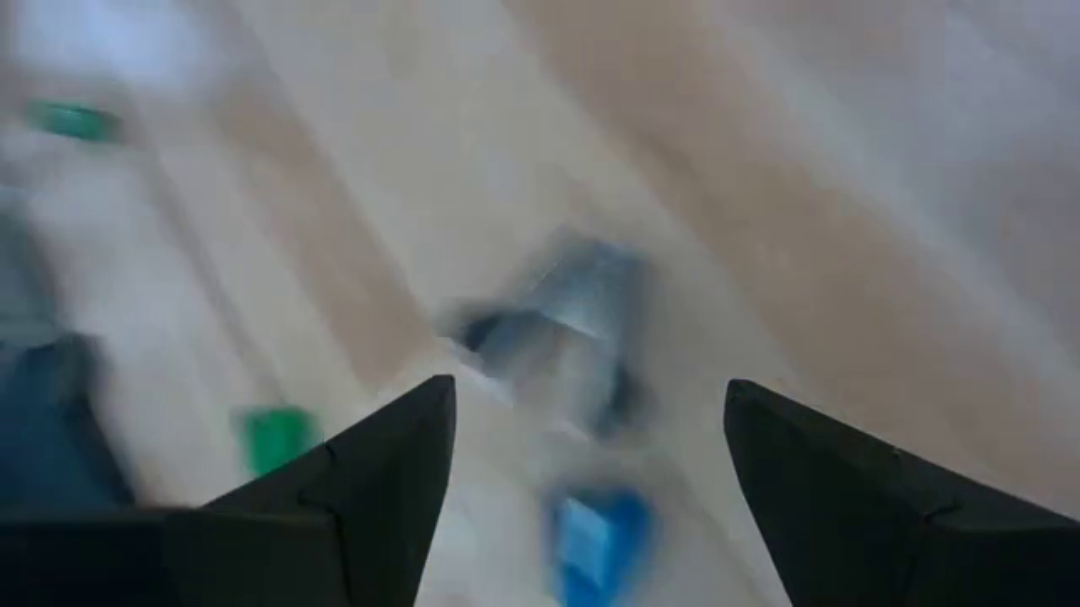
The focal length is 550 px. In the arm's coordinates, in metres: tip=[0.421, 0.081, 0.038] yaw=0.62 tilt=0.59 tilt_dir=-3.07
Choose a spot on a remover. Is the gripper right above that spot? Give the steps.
Remover: pixel (576, 312)
Where the gripper would land: (667, 363)
Error right in the picture ≈ -0.024 m
Error up in the picture ≈ 0.013 m
Picture right, in the arm's axes = (cos(yaw), sin(yaw)) = (cos(0.62), sin(0.62)) = (0.814, 0.581)
Picture up, in the arm's axes = (-sin(yaw), cos(yaw)) = (-0.581, 0.814)
Move = error right · picture right + error up · picture up = -0.024 · (0.814, 0.581) + 0.013 · (-0.581, 0.814) = (-0.027, -0.003) m
New position = tip + move = (0.421, 0.081) + (-0.027, -0.003) = (0.394, 0.078) m
Length of the move = √((-0.027)² + (-0.003)²) = 0.027 m
Lined up (within 0.02 m)? 0.027 ≥ 0.02, so no
